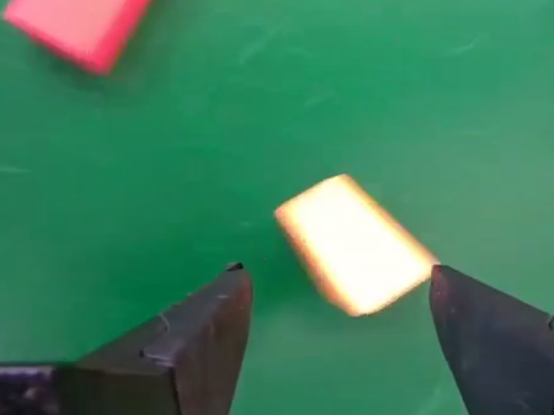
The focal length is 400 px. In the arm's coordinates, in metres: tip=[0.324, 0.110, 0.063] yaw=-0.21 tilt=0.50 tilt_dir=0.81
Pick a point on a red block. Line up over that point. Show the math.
Red block: at (81, 21)
Spot straight below the gripper: (281, 265)
Gap right in the picture ≈ -0.084 m
Gap up in the picture ≈ 0.096 m
Picture right, in the arm's axes = (cos(yaw), sin(yaw)) = (cos(-0.21), sin(-0.21)) = (0.978, -0.208)
Picture up, in the arm's axes = (-sin(yaw), cos(yaw)) = (0.208, 0.978)
Move = gap right × picture right + gap up × picture up = -0.084 × (0.978, -0.208) + 0.096 × (0.208, 0.978) = (-0.062, 0.111) m
Goal = tip + move = (0.324, 0.110) + (-0.062, 0.111) = (0.262, 0.221) m
Length of the move = √((-0.062)² + 0.111²) = 0.127 m
Lined up to begin with (within 0.02 m)? 0.127 ≥ 0.02, so no
